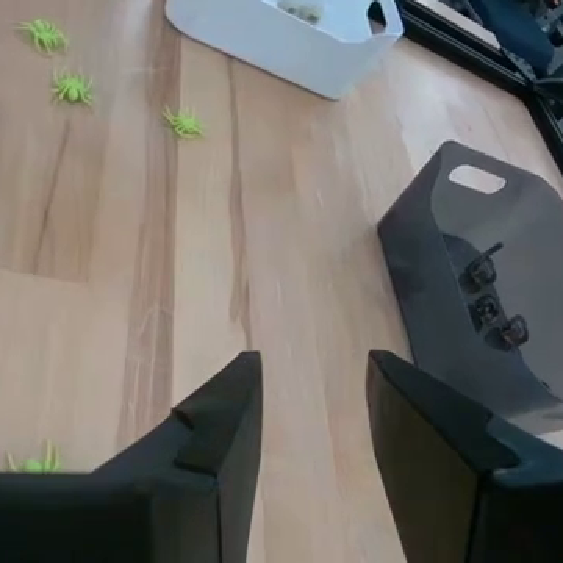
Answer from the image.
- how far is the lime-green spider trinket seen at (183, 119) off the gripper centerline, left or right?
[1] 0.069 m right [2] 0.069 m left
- 2
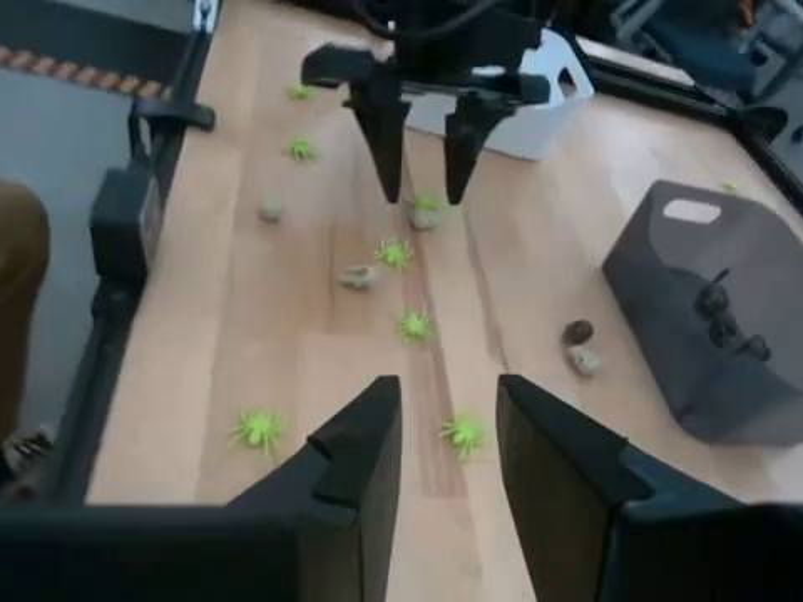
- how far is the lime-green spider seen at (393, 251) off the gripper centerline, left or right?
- 0.010 m left.
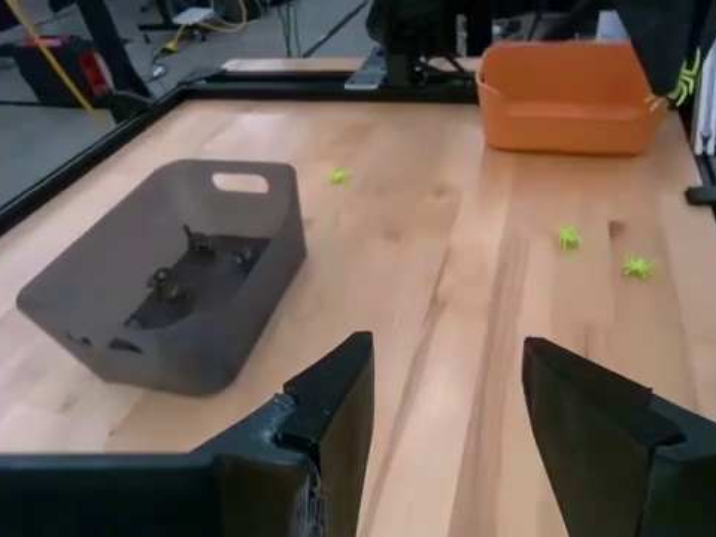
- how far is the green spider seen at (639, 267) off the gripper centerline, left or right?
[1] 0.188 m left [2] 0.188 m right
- 2
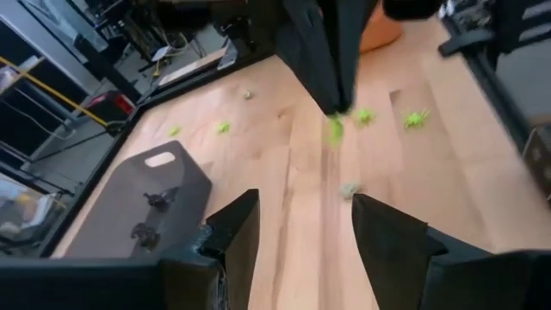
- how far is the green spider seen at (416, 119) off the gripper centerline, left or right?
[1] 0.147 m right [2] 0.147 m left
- 1
